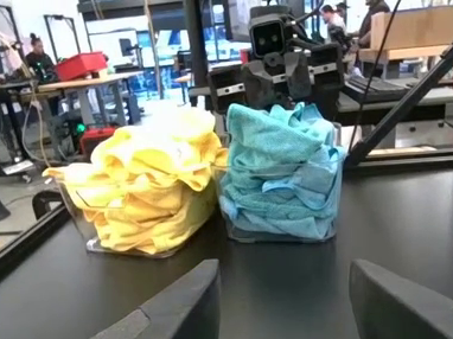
Taking the yellow cloth at pixel (x=141, y=191) as the fixed target, in which direction, right or left, must the towel at pixel (x=284, y=177) travel within the frame?
Left.
Can you tell me if the towel at pixel (x=284, y=177) is narrow enough for a gripper that opens to 300 millimeters? (Y/N)
Y.
